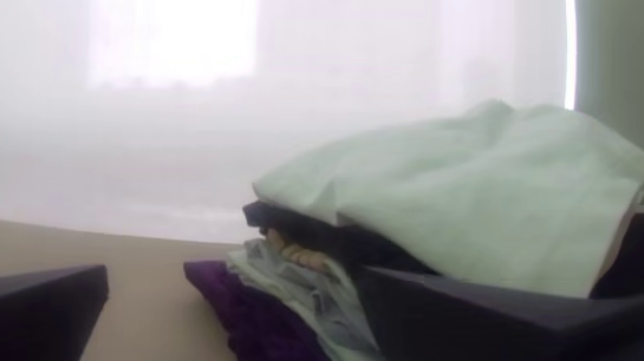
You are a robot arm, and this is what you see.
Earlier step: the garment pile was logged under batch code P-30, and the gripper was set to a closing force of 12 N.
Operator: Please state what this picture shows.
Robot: The picture shows a stack of folded fabric items on a pale surface before a bright, hazy backdrop, with dark gripper jaws visible at the lower edges.
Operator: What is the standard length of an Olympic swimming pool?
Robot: 50 metres
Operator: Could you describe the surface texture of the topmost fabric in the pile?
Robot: The topmost fabric appears plain, with soft creases and gentle folds.
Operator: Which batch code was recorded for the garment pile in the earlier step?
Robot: P-30
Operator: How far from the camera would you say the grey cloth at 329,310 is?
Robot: 265 millimeters
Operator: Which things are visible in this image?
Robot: A pile of folded fabrics, a pale surface, a bright translucent backdrop and two dark gripper jaws are visible.
